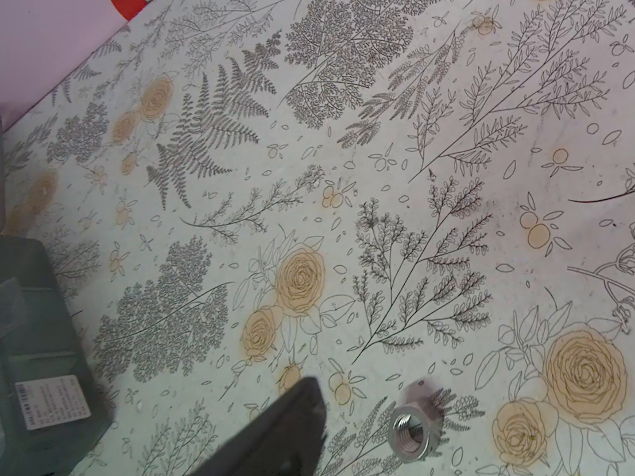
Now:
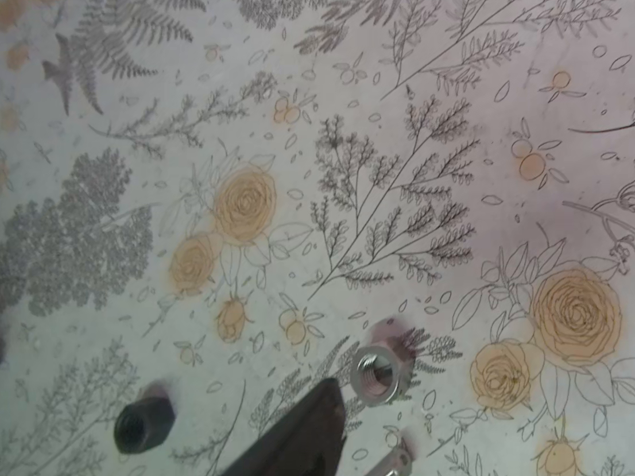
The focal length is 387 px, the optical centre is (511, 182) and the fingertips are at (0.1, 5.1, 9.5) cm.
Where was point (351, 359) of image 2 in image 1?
[389, 418]
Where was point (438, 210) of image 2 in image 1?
[459, 279]
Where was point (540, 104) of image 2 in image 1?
[543, 179]
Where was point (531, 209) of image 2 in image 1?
[540, 275]
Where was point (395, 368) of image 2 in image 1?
[425, 427]
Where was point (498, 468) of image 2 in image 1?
out of view
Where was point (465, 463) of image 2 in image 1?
out of view
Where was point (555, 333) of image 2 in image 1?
[567, 391]
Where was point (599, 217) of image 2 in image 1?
[600, 280]
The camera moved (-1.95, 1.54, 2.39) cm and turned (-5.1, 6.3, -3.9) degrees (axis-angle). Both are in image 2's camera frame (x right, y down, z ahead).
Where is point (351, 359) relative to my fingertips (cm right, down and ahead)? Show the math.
Match in image 1: (389, 418)
Lens distortion: small
Without the rotation = (389, 418) rotated by (5.1, -6.3, 3.9) degrees = (333, 372)
Disparity in x = 333 - 351 = -18 px
Pixels from centre = 333 - 511 = -178 px
Depth = (focal length * move right - pixels from centre * move ahead) / disparity = (387 * (-1.95) - (-178) * 2.39) / (-18) = (-754.65 - (-425.42)) / (-18) = -329.23 / (-18) = 18.3 cm
Right of the camera ~ -7.6 cm
Down from the camera ~ 7.9 cm
From the fingertips = (right, down, depth) - fingertips = (-7.6, 7.9, 18.3) - (0.1, 5.1, 9.5) = (-7.7, 2.8, 8.8) cm
Between the fingers? no
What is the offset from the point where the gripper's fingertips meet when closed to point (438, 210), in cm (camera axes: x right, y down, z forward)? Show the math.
Match in image 1: (459, 279)
Lens distortion: small, but non-square pixels can throw off triangulation
Depth ~ 19.0 cm
Right of the camera = (x - centre x) * depth / focal length = (438 - 511) * 19.0 / 387 = -3.6 cm
Down from the camera = (y - centre y) * depth / focal length = (210 - 182) * 19.0 / 387 = 1.4 cm
From the fingertips = (right, down, depth) - fingertips = (-3.6, 1.4, 19.0) - (0.1, 5.1, 9.5) = (-3.7, -3.7, 9.5) cm
Between the fingers? no
